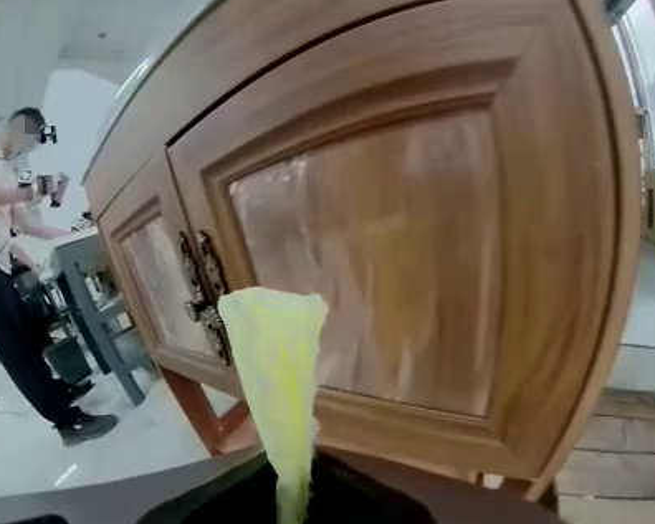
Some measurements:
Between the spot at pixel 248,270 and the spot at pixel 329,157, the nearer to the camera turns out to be the spot at pixel 329,157.
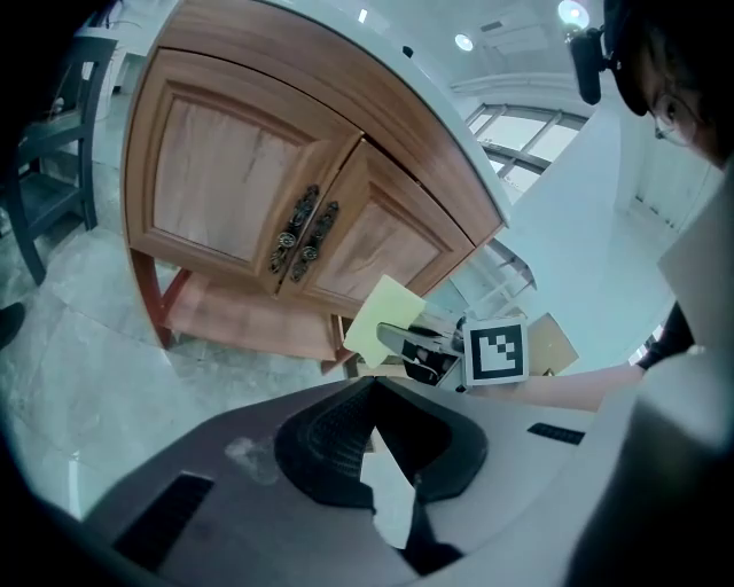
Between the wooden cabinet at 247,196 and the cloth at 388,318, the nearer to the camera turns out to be the wooden cabinet.
